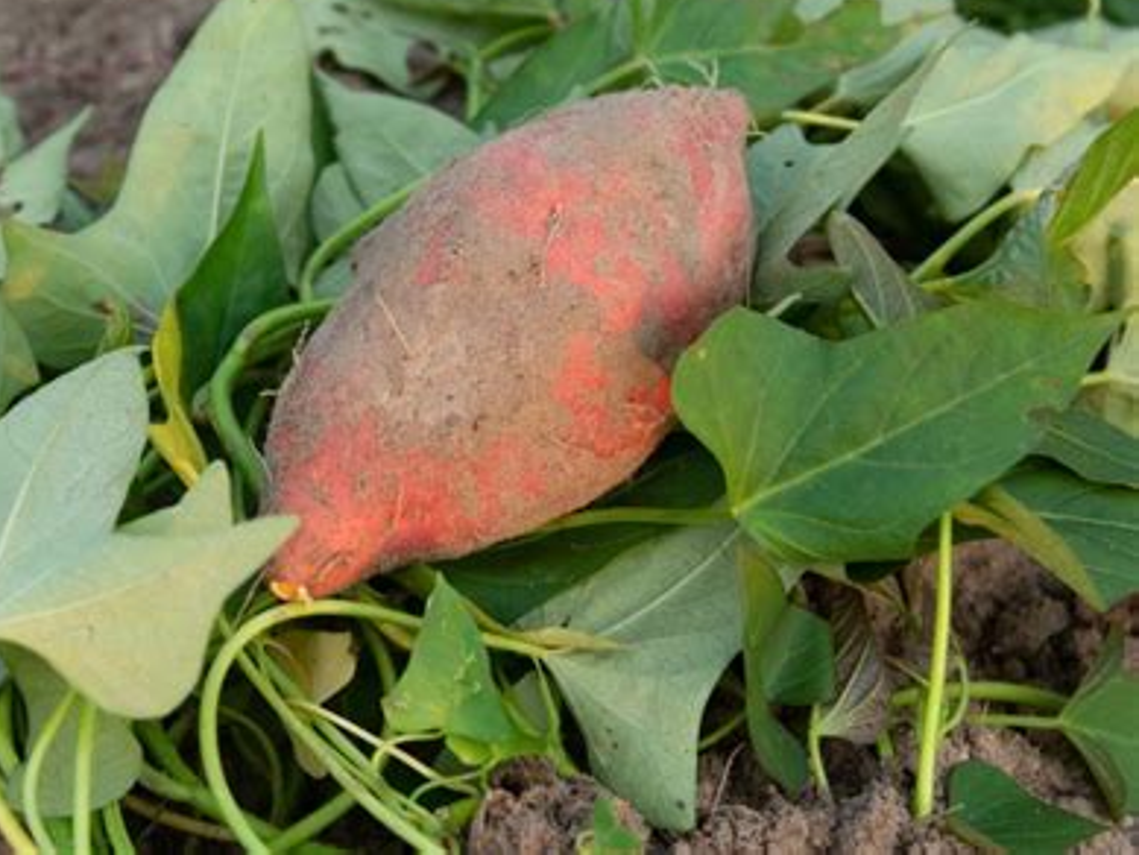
<question>Measure longest side of the sweet potato at <510, 335>. Tell me briefly.</question>
<answer>About 157 mm.</answer>
<question>Jaw opening for the sweet potato at <510, 335>? Tell me briefly.</question>
<answer>roughly 81 mm</answer>
<question>Please identify which of the yellowing leaf at <80, 557> and the green leaf at <185, 168> is nearest the camera. Tell me briefly.</question>
<answer>Should be the yellowing leaf.</answer>
<question>What is the direct line distance between the yellowing leaf at <80, 557> and the green leaf at <185, 168>? Answer in a sentence.</question>
<answer>That's roughly 174 mm.</answer>
<question>Quick one: depth of the sweet potato at <510, 335>? Answer in a sentence.</question>
<answer>I'd say 752 mm.</answer>
